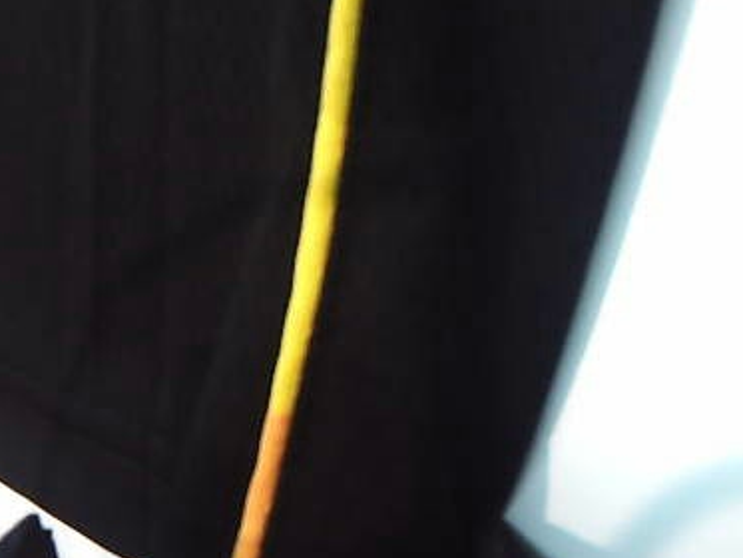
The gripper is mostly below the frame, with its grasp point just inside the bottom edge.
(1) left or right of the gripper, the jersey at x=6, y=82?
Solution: left
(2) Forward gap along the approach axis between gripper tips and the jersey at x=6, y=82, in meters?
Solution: 0.094
